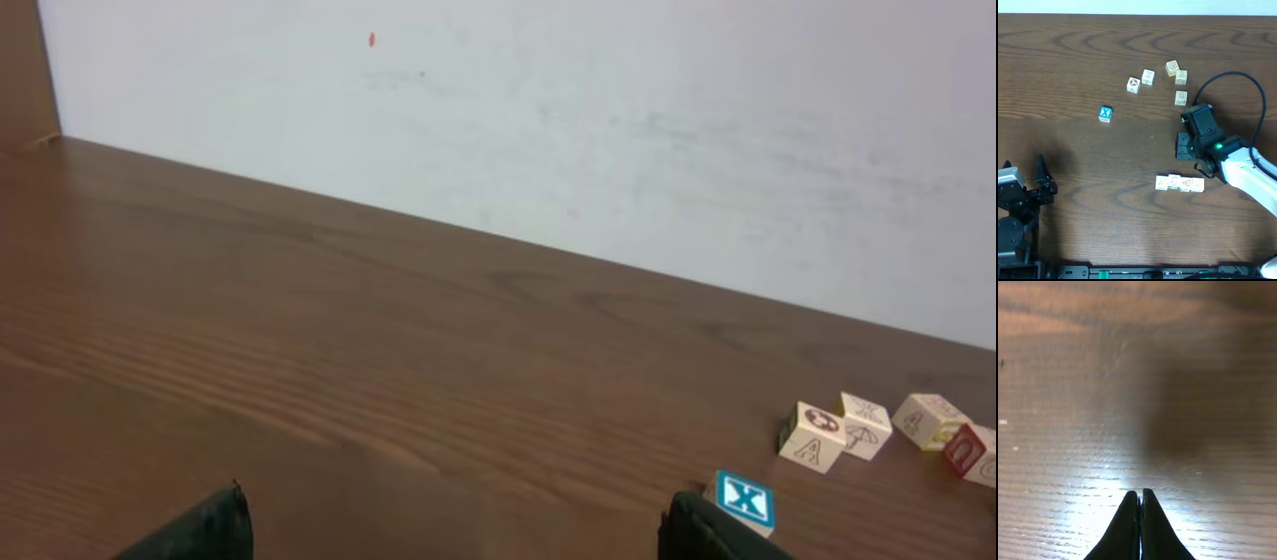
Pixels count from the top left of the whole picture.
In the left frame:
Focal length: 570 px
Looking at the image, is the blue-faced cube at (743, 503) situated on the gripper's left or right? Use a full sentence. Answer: Horizontally, the blue-faced cube at (743, 503) is offset from the gripper to the right.
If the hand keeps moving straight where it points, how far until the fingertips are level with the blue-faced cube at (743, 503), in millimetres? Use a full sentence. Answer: For the fingertips to be even with the blue-faced cube at (743, 503), the arm must advance 155 millimetres.
